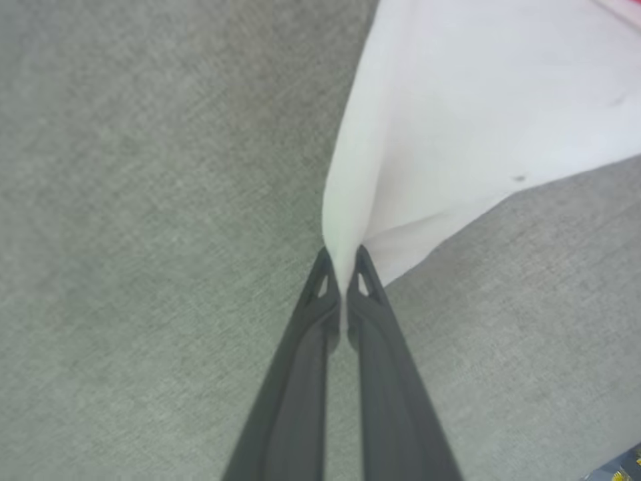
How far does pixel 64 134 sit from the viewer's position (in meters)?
0.10

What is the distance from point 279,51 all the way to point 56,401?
0.505 feet

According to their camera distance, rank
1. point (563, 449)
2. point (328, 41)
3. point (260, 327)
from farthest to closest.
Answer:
1. point (563, 449)
2. point (260, 327)
3. point (328, 41)

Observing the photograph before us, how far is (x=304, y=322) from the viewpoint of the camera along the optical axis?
0.07 m

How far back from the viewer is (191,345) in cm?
12.3

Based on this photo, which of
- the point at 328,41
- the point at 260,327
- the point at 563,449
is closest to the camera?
the point at 328,41

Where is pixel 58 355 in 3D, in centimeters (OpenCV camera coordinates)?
(-9.6, 4.2, 12.7)

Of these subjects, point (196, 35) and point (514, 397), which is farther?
point (514, 397)

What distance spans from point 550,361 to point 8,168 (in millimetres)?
206

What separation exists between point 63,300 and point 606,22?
0.20 metres

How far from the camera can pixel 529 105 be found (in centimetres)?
8.9

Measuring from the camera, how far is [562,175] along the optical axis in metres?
0.10

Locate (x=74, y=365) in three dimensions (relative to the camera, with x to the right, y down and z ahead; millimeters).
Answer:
(-91, 46, 128)

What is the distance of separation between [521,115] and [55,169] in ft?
0.48

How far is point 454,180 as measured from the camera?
98 mm

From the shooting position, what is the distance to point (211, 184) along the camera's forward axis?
0.10 m

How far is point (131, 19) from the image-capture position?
0.09 meters

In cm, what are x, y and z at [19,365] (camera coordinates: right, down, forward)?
(-11.4, 4.7, 13.0)

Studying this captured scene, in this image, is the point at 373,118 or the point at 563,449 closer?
the point at 373,118

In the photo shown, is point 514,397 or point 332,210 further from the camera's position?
point 514,397

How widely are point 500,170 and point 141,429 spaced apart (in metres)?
0.16

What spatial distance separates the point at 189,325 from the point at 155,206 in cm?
4.3

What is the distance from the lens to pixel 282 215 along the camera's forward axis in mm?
106
